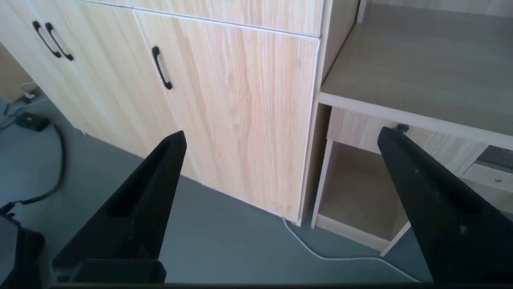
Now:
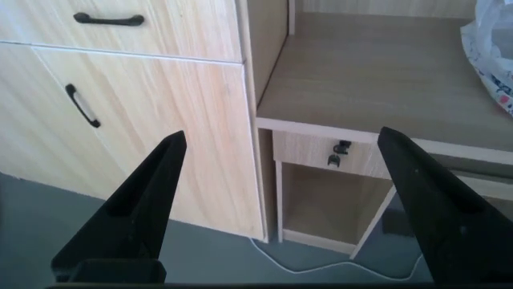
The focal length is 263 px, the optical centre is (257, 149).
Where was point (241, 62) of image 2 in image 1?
[318, 36]
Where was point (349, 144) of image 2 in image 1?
[407, 128]
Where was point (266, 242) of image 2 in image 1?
[299, 225]
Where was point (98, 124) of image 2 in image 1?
[170, 87]
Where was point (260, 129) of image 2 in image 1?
[320, 105]
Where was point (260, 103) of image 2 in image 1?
[325, 81]
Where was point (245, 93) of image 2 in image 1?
[315, 67]
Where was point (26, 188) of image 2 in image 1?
[90, 143]
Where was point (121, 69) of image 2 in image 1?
[205, 35]
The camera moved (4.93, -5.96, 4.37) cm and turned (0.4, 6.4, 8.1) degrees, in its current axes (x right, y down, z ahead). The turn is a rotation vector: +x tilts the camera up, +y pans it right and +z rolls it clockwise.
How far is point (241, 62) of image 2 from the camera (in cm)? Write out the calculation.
Match in image 1: (318, 36)
Lens distortion: small
With the camera's turn undone = (318, 36) rotated by (-0.4, -6.4, -8.1) degrees = (272, 35)
Parallax in x = 272 - 241 = 31 px
Pixels from centre = 272 - 257 = 15 px
Depth = (focal length * move right - pixels from centre * move ahead) / parallax = (263 * 4.93 - 15 * 4.37) / 31 = (1296.59 - 65.55) / 31 = 1231.04 / 31 = 39.7 cm
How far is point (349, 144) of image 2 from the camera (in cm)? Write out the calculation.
Match in image 1: (407, 128)
Lens distortion: small
With the camera's turn undone = (407, 128) rotated by (-0.4, -6.4, -8.1) degrees = (366, 113)
Parallax in y = 113 - 144 = -31 px
Pixels from centre = 113 - 149 = -36 px
Depth = (focal length * move down - pixels from centre * move ahead) / parallax = (263 * (-5.96) - (-36) * 4.37) / (-31) = (-1567.48 - (-157.32)) / (-31) = -1410.16 / (-31) = 45.5 cm
